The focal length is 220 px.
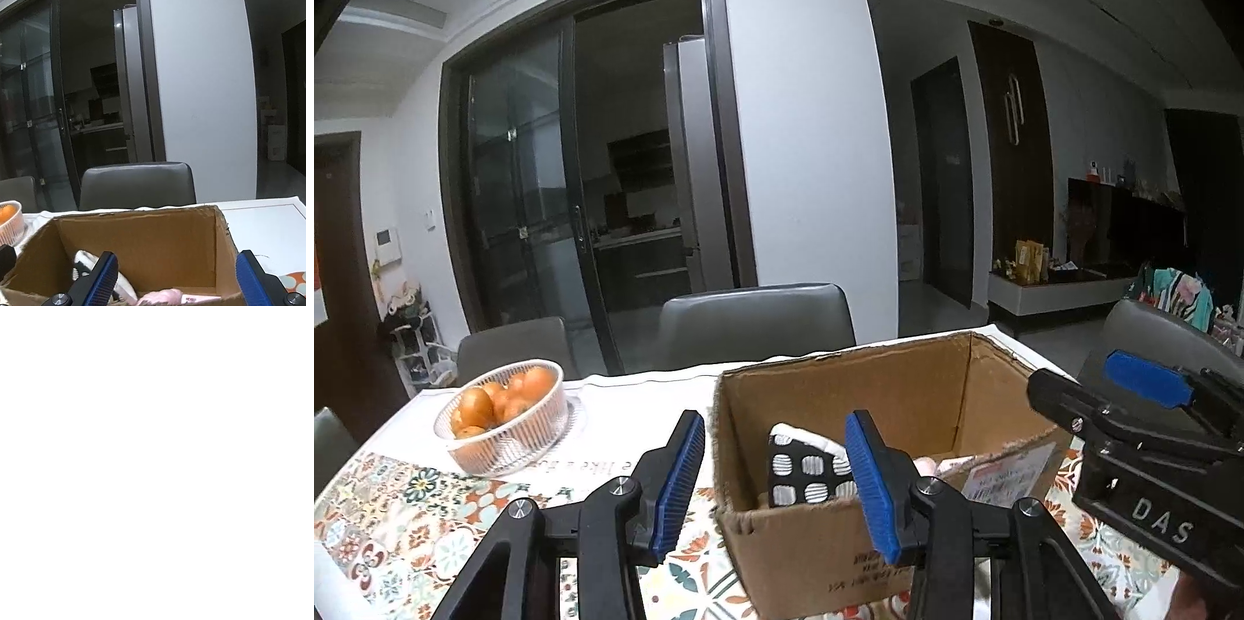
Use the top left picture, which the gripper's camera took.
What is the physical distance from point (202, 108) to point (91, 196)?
0.89 meters

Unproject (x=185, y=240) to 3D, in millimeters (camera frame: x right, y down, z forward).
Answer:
(41, 110, 265)

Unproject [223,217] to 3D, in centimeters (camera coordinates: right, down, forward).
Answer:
(7.6, 6.9, 22.4)

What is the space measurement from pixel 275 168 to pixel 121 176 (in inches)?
114.23

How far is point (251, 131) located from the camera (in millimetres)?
1281

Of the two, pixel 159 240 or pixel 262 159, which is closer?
pixel 159 240

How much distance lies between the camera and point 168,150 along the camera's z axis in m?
1.40

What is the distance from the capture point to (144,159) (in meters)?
1.59

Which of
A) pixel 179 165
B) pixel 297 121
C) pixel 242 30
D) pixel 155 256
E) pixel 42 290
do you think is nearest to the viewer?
pixel 42 290

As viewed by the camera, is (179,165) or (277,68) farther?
(277,68)

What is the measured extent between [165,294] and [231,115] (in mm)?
1232

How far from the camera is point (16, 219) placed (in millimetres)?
513

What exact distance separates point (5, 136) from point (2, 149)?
0.12m

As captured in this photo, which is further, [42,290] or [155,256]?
[155,256]

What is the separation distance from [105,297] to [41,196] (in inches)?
77.00

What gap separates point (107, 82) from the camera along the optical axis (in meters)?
3.48

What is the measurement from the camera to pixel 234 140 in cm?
131.4

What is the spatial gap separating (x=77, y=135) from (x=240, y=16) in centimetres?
296.9

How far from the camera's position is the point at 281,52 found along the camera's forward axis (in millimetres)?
2852

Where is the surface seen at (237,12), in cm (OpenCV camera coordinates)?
(48.4, -91.4, 112.4)

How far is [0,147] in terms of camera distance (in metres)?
1.70

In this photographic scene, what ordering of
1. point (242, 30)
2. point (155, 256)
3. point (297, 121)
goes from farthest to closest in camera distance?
point (297, 121) → point (242, 30) → point (155, 256)

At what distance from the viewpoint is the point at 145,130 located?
151.2cm
